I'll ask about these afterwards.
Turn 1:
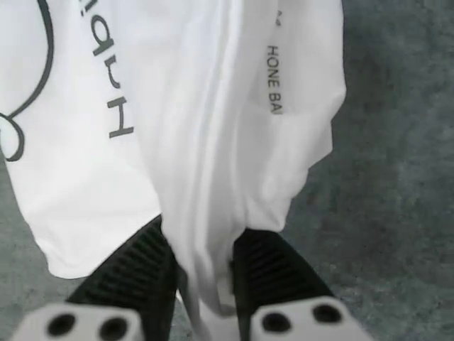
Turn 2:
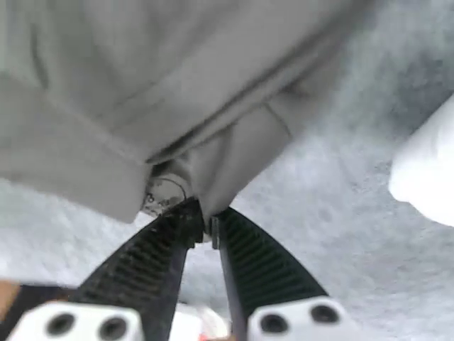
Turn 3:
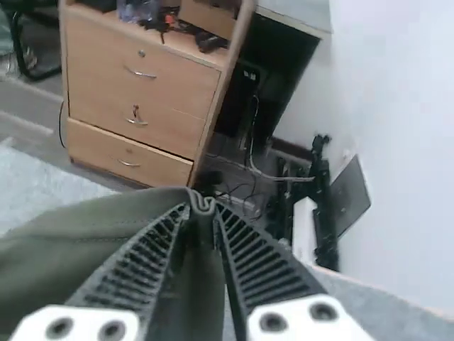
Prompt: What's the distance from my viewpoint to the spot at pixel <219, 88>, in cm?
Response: 104.0 centimeters

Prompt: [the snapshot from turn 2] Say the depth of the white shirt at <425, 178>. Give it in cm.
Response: 11.9 centimeters

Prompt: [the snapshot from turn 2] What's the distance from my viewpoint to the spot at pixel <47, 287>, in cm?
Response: 27.5 centimeters

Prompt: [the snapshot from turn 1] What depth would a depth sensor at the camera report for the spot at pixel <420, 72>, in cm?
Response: 17.2 centimeters

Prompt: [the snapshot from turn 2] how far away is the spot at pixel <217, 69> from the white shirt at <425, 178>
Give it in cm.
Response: 8.5 centimeters

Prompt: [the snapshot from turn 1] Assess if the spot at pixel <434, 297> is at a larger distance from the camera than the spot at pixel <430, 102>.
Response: yes

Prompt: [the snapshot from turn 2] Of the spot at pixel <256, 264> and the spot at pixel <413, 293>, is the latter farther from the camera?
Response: yes

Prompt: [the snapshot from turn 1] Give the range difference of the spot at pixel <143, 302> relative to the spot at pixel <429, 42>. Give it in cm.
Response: -8.5 centimeters

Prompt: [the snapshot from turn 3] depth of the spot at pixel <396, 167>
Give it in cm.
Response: 90.2 centimeters

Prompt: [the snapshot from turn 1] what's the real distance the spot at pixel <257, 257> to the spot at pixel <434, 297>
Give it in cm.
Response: 17.7 centimeters

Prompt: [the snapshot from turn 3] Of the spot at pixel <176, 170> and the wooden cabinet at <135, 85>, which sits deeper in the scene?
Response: the spot at pixel <176, 170>

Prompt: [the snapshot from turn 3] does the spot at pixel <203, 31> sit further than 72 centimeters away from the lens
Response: yes

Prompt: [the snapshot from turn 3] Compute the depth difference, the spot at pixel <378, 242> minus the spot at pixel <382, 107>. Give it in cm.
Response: -18.1 centimeters

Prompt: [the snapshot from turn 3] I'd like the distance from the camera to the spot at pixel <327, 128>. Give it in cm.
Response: 137.8 centimeters

